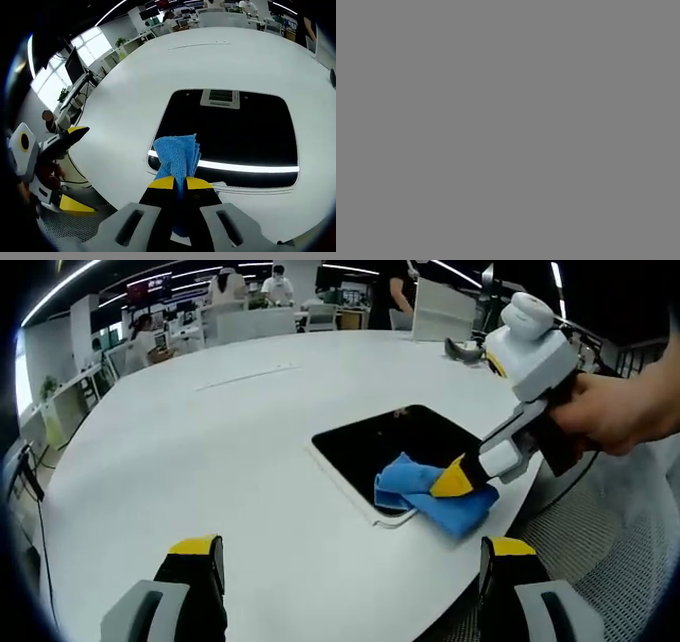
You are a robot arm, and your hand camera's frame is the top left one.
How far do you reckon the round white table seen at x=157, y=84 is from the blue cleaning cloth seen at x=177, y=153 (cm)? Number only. 22.3
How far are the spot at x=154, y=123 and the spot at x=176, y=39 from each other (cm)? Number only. 66.7
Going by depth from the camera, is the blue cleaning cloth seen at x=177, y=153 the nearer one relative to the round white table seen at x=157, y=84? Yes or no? Yes.
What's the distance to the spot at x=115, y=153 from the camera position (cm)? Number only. 20.0
